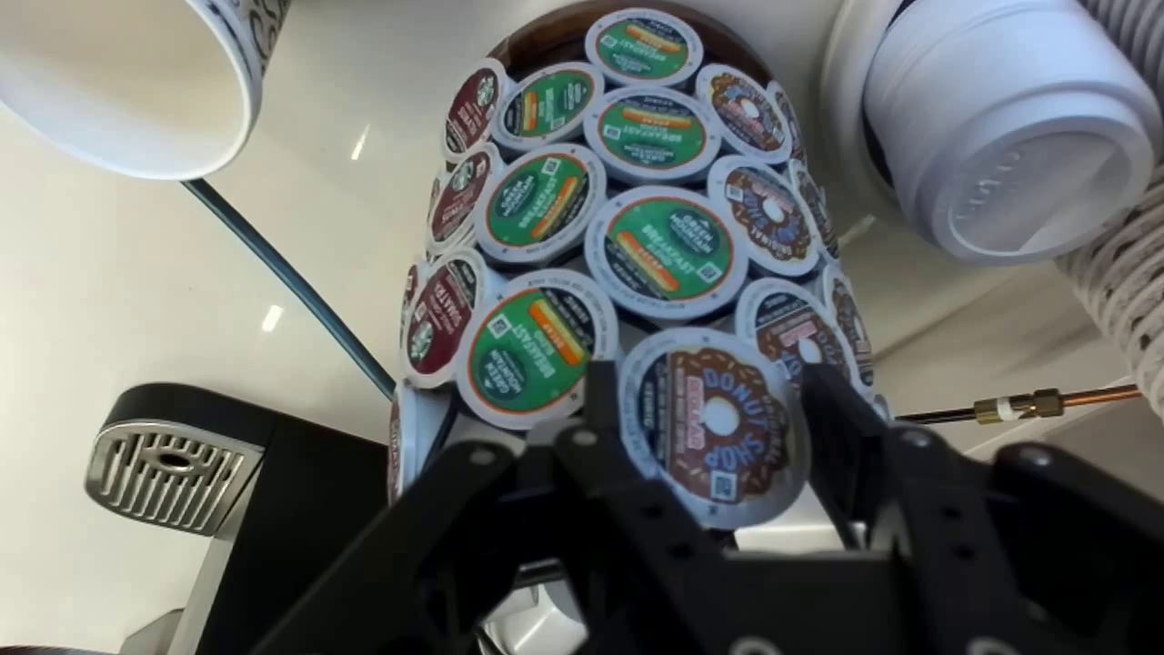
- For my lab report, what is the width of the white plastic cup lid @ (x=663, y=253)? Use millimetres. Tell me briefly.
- Roughly 53 millimeters.
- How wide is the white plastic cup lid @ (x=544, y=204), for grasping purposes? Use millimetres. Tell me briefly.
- 54 millimeters
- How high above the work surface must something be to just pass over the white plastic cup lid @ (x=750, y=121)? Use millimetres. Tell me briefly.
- Its top is 113 millimeters up.
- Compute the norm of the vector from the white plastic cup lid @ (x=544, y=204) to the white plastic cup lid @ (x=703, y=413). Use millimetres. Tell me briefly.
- Somewhere around 100 millimeters.
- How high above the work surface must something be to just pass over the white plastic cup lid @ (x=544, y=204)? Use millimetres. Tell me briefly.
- It reaches 167 millimeters.
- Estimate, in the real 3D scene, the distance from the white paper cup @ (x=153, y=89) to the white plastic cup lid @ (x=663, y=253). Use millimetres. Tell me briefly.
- roughly 209 millimeters
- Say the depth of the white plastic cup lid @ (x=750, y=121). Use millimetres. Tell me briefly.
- Roughly 273 millimeters.
